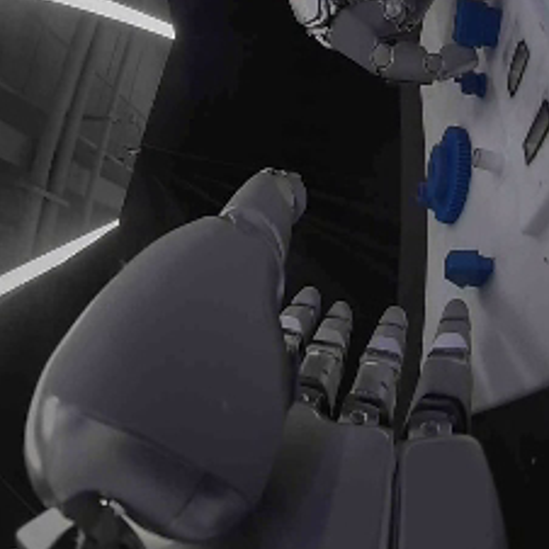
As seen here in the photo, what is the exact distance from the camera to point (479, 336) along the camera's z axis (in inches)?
5.57

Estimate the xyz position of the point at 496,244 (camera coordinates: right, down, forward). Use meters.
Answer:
(0.101, -0.007, 0.136)

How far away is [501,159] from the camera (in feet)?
0.436

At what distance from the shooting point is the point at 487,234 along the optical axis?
146 millimetres

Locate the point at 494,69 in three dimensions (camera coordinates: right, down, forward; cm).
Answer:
(11.6, -7.6, 13.8)

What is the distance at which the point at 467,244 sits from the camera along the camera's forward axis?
0.170m

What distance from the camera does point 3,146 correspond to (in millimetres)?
1558

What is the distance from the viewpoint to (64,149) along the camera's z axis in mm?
1775

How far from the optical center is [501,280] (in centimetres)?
12.8

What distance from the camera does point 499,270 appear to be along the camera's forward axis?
13.1 cm

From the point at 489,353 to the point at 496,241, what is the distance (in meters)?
0.039

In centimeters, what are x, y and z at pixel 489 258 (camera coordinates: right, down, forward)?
(9.8, -0.2, 13.7)

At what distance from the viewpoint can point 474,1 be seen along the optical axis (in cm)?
12.5
